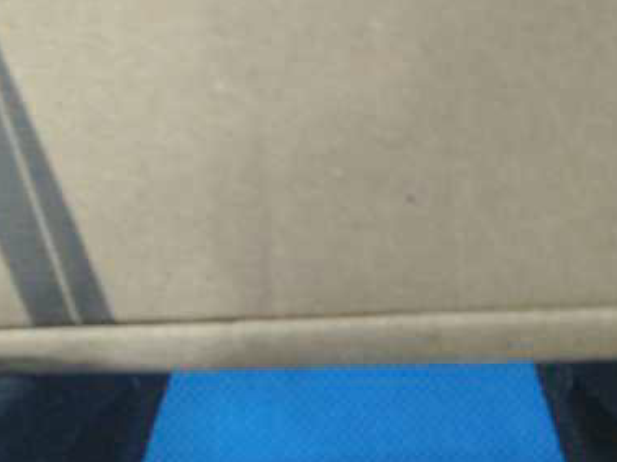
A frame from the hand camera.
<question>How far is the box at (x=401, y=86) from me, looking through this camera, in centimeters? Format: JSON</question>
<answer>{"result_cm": 9}</answer>
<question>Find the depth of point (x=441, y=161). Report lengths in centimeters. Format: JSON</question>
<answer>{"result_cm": 9}</answer>
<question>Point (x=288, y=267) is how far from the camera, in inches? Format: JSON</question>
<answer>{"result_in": 4}</answer>
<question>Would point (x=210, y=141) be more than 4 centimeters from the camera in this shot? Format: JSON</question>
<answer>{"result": true}</answer>
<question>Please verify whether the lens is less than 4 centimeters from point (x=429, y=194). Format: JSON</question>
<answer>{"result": false}</answer>
